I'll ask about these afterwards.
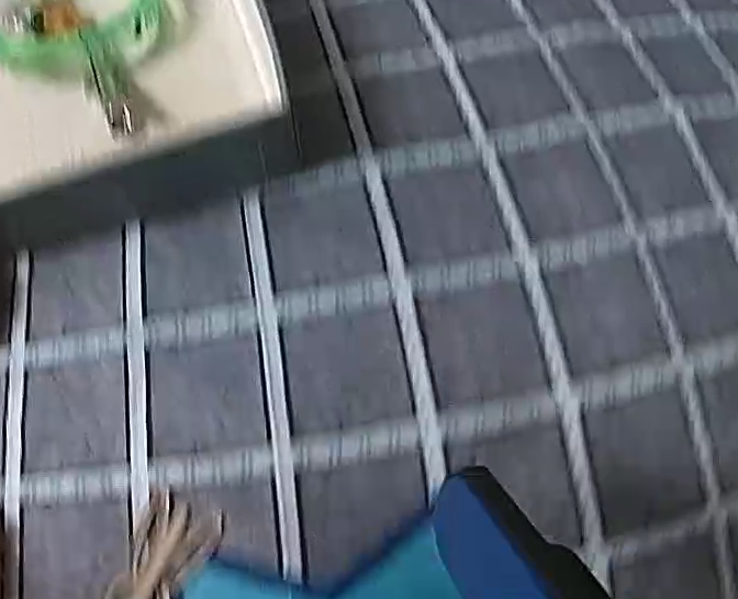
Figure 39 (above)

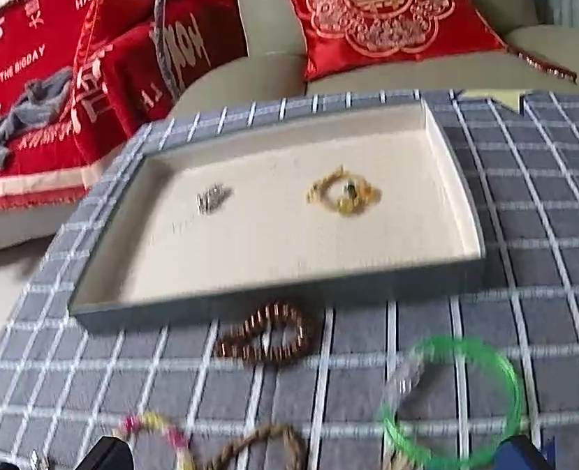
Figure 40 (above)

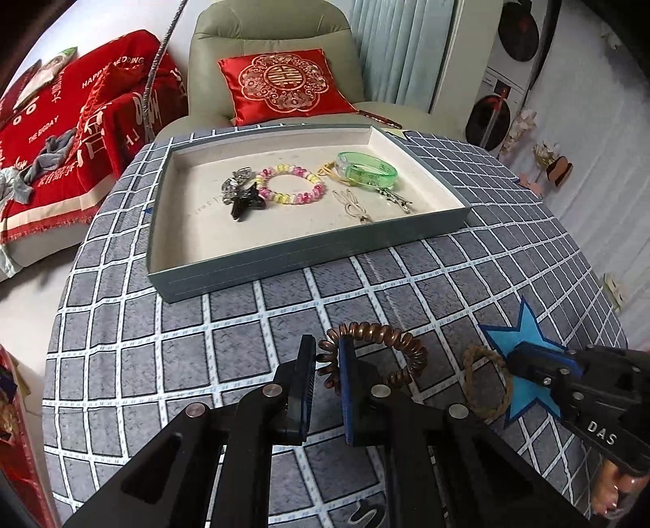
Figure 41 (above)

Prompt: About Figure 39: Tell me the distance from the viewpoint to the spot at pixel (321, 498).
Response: 16.9 centimetres

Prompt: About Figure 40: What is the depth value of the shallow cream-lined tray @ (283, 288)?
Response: 25.2 centimetres

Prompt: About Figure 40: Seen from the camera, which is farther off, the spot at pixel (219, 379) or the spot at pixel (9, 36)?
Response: the spot at pixel (9, 36)

